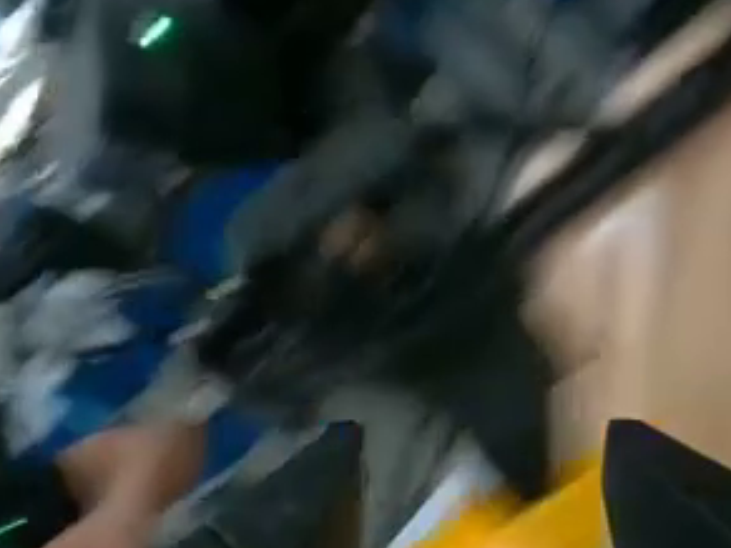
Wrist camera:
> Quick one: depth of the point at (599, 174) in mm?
It's about 727 mm away.
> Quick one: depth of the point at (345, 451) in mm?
It's about 95 mm away.
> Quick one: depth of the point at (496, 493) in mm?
It's about 237 mm away.
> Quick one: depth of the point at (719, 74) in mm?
It's about 625 mm away.
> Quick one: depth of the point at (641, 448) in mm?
It's about 92 mm away.
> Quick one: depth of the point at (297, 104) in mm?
It's about 277 mm away.
